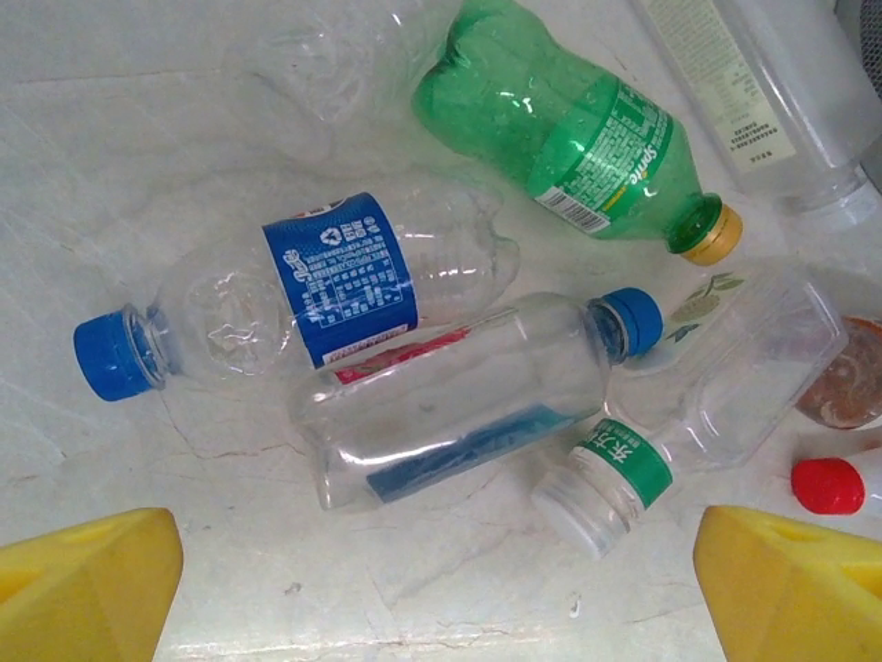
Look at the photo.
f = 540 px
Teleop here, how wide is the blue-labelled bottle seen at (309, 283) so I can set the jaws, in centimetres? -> 5.1 cm
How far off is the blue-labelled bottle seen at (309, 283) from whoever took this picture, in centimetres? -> 17.7 cm
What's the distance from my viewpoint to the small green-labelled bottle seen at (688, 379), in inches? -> 9.0 in
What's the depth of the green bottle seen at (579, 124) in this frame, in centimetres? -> 21.2 cm
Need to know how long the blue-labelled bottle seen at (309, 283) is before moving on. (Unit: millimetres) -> 150 mm
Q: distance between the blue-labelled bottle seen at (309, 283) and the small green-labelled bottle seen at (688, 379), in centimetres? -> 16.2 cm
